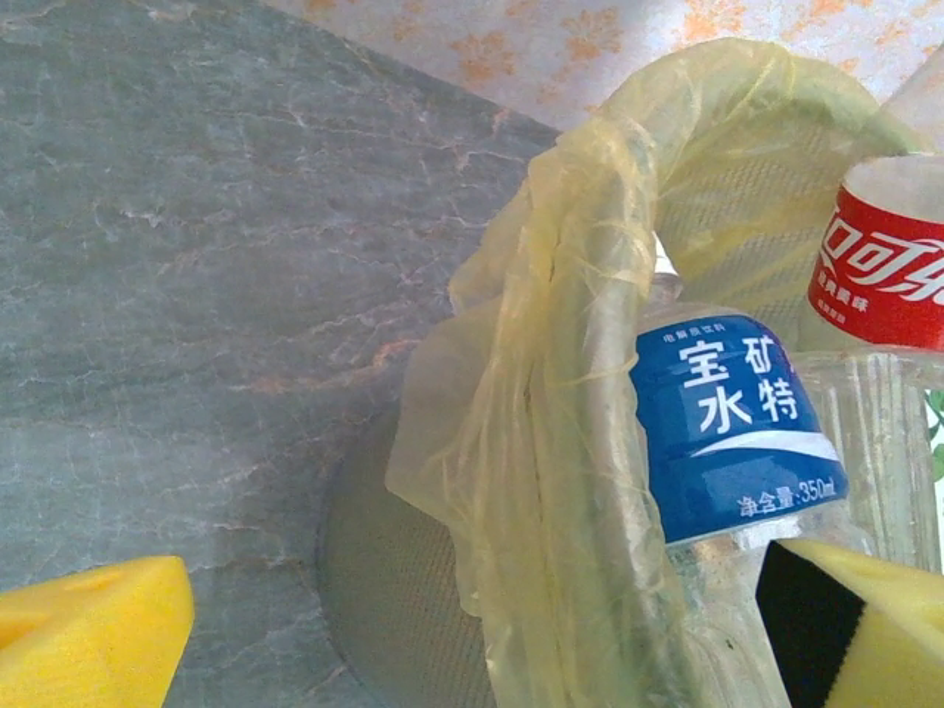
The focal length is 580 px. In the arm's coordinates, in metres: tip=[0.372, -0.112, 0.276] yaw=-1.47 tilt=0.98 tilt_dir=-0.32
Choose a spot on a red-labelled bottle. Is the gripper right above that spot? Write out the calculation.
Red-labelled bottle: pixel (885, 251)
Going straight down, the gripper lands at: (223, 596)
Error right in the image: about 0.144 m
Error up in the image: about 0.097 m
Image right, in the arm's axes = (cos(yaw), sin(yaw)) = (cos(-1.47), sin(-1.47)) = (0.101, -0.995)
Image up, in the arm's axes = (-sin(yaw), cos(yaw)) = (0.995, 0.101)
Move = error right * image right + error up * image up = 0.144 * (0.101, -0.995) + 0.097 * (0.995, 0.101) = (0.111, -0.133) m
New position = tip + move = (0.372, -0.112) + (0.111, -0.133) = (0.483, -0.245) m
Distance to move = sqrt(0.111^2 + (-0.133)^2) = 0.173 m
Lined up (within 0.02 m)? 0.173 >= 0.02, so no
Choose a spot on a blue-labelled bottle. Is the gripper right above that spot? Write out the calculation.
Blue-labelled bottle: pixel (730, 428)
Going straight down, the gripper lands at: (223, 596)
Error right in the image: about 0.058 m
Error up in the image: about 0.028 m
Image right, in the arm's axes = (cos(yaw), sin(yaw)) = (cos(-1.47), sin(-1.47)) = (0.101, -0.995)
Image up, in the arm's axes = (-sin(yaw), cos(yaw)) = (0.995, 0.101)
Move = error right * image right + error up * image up = 0.058 * (0.101, -0.995) + 0.028 * (0.995, 0.101) = (0.034, -0.055) m
New position = tip + move = (0.372, -0.112) + (0.034, -0.055) = (0.406, -0.167) m
Distance to move = sqrt(0.034^2 + (-0.055)^2) = 0.065 m
Lined up (within 0.02 m)? 0.065 >= 0.02, so no
